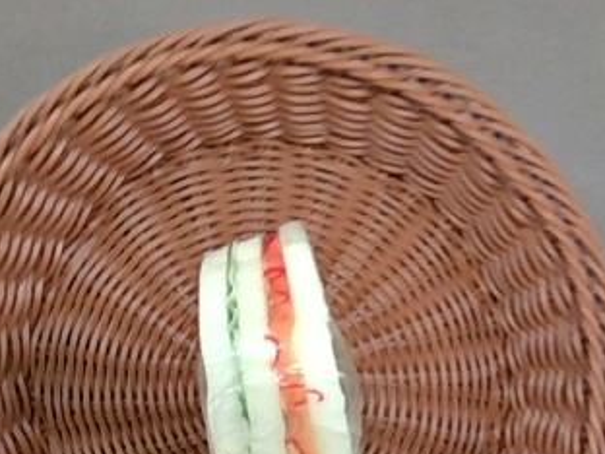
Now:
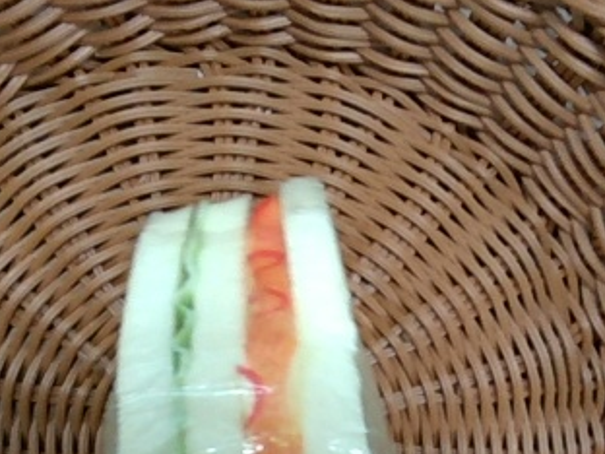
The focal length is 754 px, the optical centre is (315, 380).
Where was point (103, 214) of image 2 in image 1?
[179, 253]
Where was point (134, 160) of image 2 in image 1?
[194, 218]
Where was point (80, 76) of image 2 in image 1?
[156, 170]
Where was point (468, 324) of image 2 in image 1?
[406, 296]
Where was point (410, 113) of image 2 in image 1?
[358, 169]
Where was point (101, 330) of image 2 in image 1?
[184, 323]
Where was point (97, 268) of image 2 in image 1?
[179, 286]
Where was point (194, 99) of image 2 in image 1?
[226, 177]
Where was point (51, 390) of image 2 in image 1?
[158, 362]
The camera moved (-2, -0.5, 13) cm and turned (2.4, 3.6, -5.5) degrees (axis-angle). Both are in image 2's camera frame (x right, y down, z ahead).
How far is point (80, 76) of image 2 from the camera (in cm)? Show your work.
Match in image 1: (156, 170)
Lens distortion: small
Corrected for the turn = (156, 170) rotated by (-2.4, -3.6, 5.5) degrees = (128, 184)
Parallax in y = 184 - 76 = 108 px
Pixels from centre = 184 - 380 = -196 px
Depth = (focal length · move down - pixels from centre · move ahead) / parallax = (754 · (-0.5) - (-196) · 13) / 108 = (-377 - (-2548)) / 108 = 2171 / 108 = 20.1 cm
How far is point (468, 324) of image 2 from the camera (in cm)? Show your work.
Match in image 1: (406, 296)
Lens distortion: small
Corrected for the turn = (406, 296) rotated by (-2.4, -3.6, 5.5) degrees = (364, 335)
Parallax in x = 364 - 468 = -104 px
Pixels from centre = 364 - 315 = 49 px
Depth = (focal length · move right - pixels from centre · move ahead) / parallax = (754 · (-2) - 49 · 13) / (-104) = (-1508 - 637) / (-104) = -2145 / (-104) = 20.6 cm
